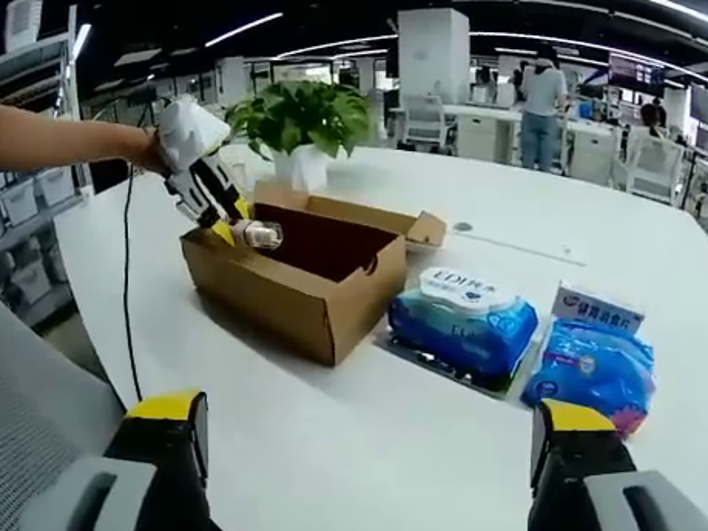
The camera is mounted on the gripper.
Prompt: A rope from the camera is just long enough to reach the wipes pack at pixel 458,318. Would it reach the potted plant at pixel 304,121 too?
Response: no

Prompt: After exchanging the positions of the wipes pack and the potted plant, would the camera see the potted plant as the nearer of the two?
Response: yes

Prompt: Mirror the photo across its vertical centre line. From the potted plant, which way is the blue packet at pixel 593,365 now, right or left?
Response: left

